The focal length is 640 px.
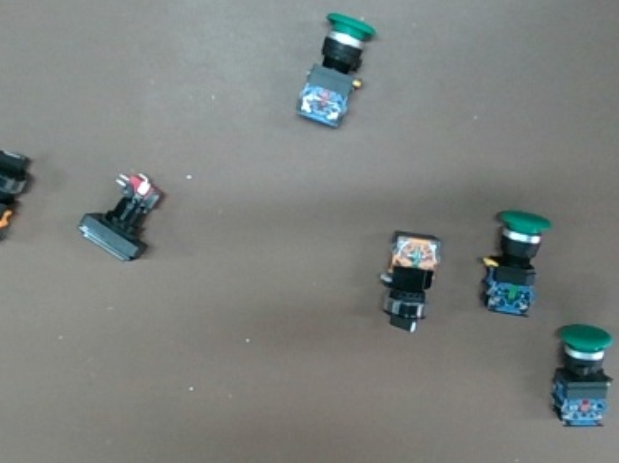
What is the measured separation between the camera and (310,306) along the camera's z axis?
53.4 cm

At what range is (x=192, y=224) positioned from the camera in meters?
0.525

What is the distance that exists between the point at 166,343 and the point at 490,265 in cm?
27.6

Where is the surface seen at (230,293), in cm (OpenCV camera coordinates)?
(-6.6, 5.2, 53.4)

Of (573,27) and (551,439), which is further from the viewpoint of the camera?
(551,439)

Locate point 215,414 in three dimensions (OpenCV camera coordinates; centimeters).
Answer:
(-8.2, 16.1, 55.4)

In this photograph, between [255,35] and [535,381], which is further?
[535,381]

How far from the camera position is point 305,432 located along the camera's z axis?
1.818 feet

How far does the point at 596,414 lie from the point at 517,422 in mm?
65

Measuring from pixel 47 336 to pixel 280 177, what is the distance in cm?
24.6

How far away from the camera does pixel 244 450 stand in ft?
1.835

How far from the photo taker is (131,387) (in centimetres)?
55.2

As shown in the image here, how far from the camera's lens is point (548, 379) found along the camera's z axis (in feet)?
1.770

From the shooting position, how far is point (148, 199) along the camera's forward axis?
0.505m

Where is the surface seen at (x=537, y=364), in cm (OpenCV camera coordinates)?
(19.0, 11.2, 53.7)

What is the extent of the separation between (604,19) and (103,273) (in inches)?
17.40

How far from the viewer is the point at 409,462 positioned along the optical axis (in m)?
0.557

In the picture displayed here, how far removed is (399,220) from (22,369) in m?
0.353

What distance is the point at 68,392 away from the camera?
554 millimetres

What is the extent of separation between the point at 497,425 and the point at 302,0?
1.264ft

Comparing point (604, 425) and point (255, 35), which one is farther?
point (604, 425)
